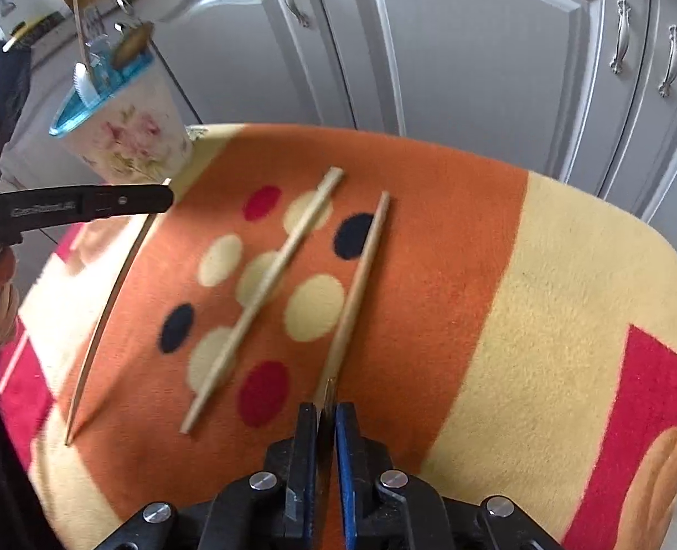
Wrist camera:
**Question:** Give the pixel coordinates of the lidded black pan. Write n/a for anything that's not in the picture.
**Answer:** n/a

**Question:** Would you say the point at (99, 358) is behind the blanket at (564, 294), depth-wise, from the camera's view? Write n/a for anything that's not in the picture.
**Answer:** yep

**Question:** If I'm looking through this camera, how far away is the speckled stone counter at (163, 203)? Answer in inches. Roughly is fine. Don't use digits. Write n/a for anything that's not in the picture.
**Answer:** n/a

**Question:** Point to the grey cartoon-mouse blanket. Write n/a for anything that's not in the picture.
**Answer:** n/a

